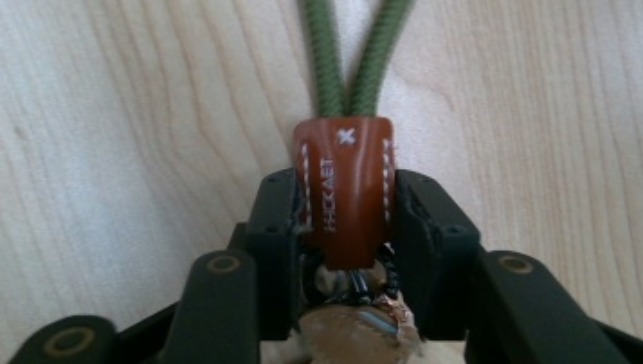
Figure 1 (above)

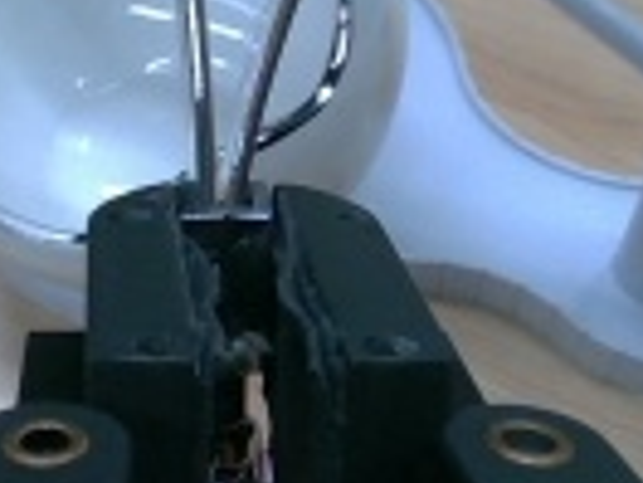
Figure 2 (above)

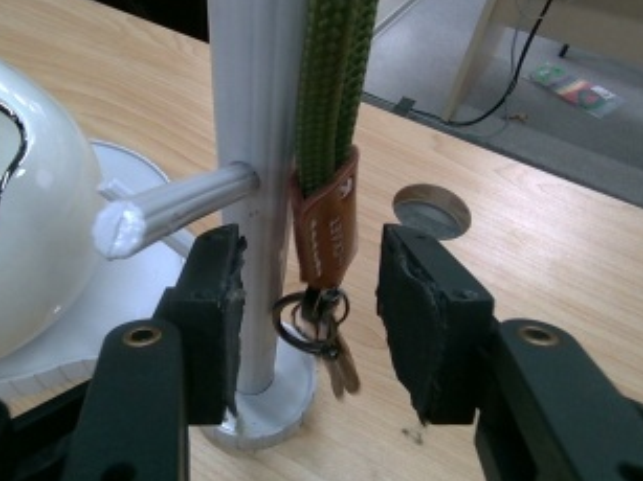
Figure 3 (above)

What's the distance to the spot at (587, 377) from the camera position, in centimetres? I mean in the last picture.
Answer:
6.3 cm
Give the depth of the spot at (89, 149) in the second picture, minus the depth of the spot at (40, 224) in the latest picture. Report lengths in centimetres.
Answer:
17.2 cm
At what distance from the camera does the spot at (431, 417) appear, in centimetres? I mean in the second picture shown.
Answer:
8.0 cm
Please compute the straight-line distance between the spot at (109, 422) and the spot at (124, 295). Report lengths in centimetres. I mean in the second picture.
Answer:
1.5 cm
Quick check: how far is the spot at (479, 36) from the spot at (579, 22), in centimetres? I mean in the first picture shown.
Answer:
2.8 cm
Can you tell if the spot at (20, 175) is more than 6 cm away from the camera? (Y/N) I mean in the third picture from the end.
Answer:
Y
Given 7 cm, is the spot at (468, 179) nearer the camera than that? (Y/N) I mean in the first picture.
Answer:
N
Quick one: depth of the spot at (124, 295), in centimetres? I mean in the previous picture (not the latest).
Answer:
8.5 cm
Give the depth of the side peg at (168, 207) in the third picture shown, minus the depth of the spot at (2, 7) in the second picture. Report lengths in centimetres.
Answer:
-24.2 cm
